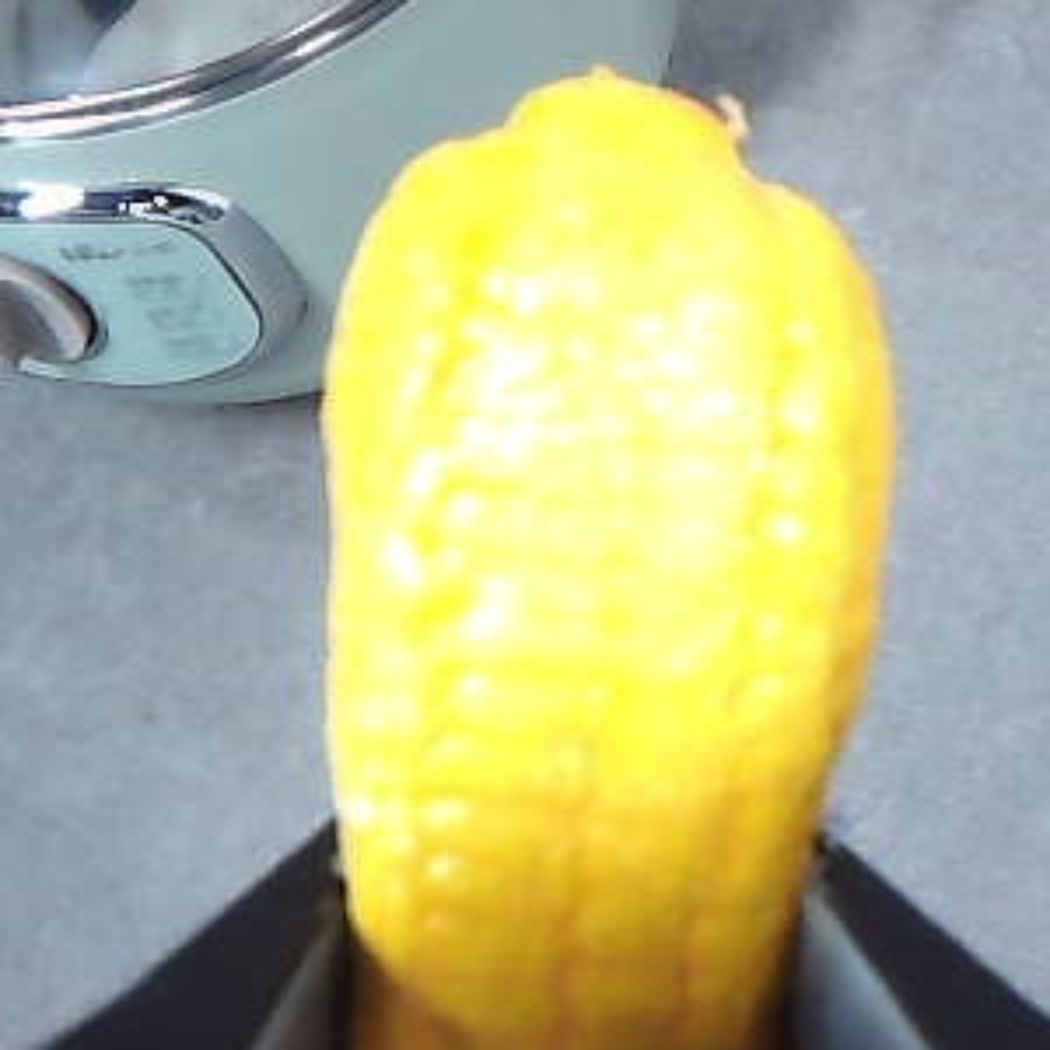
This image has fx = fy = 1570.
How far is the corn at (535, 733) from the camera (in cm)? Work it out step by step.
Physical size ≈ 3.4 cm
Endpoints: (325, 731), (840, 738)
Apparent size = sqrt((840 - 325)^2 + (738 - 731)^2) = 515 px
Depth = focal length * physical size / apparent size = 1570 * 3.4 / 515 = 10.4 cm
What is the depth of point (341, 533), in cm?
10.4
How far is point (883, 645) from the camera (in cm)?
39.3
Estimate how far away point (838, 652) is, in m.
0.103
